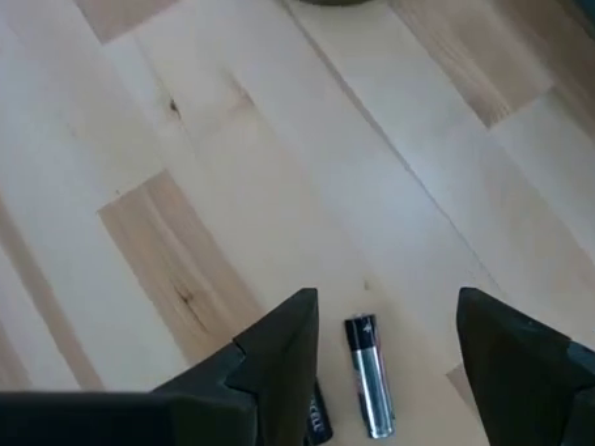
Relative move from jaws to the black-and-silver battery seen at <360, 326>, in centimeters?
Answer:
0.5 centimetres to the left, 4.5 centimetres down and 5.9 centimetres forward.
